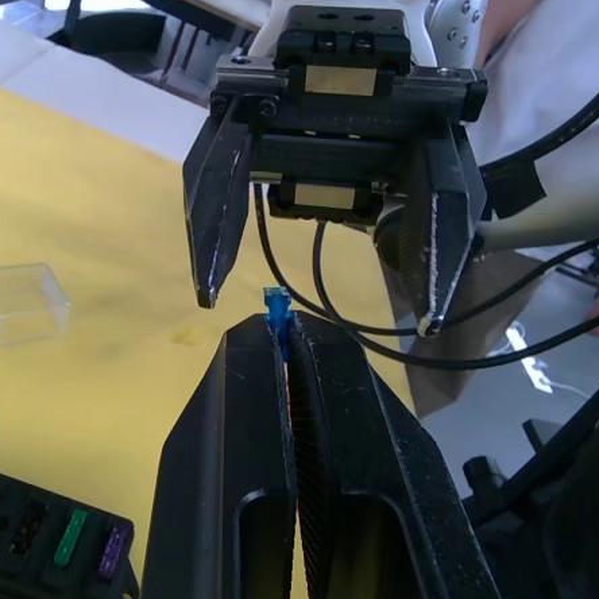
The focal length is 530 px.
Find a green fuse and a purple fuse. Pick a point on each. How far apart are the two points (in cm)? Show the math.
Green fuse: at (78, 518), depth ≈ 19.2 cm
Purple fuse: at (116, 538), depth ≈ 19.2 cm
Offset across the image ≈ 1.6 cm
Depth offset = 19.2 − 19.2 = 0.0 cm
Straight-line distance = √(offset across the image² + depth offset²) = √(1.6² + 0.0²) = 1.6 cm
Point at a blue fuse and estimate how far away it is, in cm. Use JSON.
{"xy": [275, 297], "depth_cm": 9.7}
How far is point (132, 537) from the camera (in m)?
0.200
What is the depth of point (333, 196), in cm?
16.9
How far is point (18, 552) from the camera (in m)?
0.176
